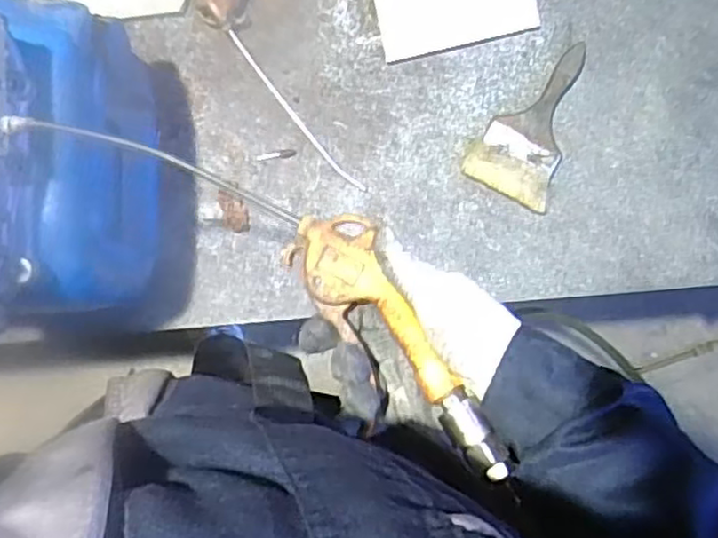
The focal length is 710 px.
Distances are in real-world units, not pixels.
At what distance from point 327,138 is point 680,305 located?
0.73 metres

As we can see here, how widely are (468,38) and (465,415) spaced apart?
56.6 cm

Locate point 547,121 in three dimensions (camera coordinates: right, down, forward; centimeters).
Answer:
(21.9, -17.2, 81.4)

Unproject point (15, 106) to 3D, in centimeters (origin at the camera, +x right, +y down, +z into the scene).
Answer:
(-28.8, -13.7, 60.9)

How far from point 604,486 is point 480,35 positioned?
61.4 centimetres

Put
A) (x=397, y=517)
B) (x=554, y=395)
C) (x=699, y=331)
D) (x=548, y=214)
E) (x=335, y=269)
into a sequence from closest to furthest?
(x=397, y=517)
(x=554, y=395)
(x=335, y=269)
(x=548, y=214)
(x=699, y=331)

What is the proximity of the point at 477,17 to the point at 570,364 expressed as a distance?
22.35 inches

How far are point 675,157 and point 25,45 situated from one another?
678mm

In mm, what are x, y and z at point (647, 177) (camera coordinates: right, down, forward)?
(336, -107, 811)

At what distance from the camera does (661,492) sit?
0.33m

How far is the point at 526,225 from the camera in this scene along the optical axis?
82.0cm

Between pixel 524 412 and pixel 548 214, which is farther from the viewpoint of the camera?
pixel 548 214

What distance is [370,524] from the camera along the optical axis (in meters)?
0.20

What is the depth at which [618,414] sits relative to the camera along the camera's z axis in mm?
352

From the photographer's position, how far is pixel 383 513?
8.25 inches

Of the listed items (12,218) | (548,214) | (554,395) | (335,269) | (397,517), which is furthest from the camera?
(548,214)

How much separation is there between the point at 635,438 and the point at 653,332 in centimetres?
95.7

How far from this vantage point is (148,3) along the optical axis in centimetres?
82.7

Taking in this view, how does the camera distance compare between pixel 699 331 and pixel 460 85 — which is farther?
pixel 699 331

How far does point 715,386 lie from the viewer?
1.21 m

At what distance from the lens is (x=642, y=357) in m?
1.24

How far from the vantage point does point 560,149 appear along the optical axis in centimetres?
81.3

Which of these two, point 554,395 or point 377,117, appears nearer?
point 554,395
